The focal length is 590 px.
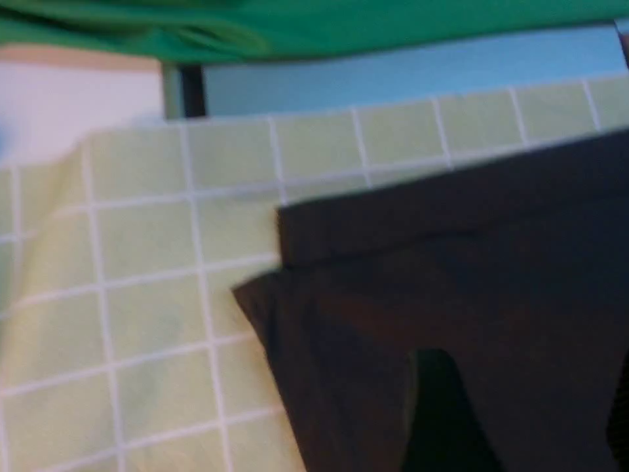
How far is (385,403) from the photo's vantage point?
0.285m

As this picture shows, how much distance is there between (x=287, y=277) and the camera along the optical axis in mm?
289

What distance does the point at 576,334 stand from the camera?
0.290 m

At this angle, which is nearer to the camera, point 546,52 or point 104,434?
point 104,434

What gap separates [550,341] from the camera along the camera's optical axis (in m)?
0.288

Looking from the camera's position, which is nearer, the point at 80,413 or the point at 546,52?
the point at 80,413

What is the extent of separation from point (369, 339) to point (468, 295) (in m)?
0.055

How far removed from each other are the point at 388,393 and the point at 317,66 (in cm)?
17.6

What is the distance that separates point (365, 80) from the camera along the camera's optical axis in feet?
1.069

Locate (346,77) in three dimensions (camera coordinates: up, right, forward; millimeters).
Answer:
(86, 18, 324)

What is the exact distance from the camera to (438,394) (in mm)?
96

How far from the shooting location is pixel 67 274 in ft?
0.845

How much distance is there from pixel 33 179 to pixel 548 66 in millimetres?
287

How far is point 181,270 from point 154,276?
0.043ft

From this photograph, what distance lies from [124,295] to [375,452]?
13.9 cm

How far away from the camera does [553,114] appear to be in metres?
0.335

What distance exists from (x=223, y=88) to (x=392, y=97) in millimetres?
92

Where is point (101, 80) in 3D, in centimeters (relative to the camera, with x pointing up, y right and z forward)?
(7.9, -10.8, 30.2)

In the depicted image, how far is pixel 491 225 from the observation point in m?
0.300

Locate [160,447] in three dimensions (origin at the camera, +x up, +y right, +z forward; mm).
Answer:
(-94, -69, 263)
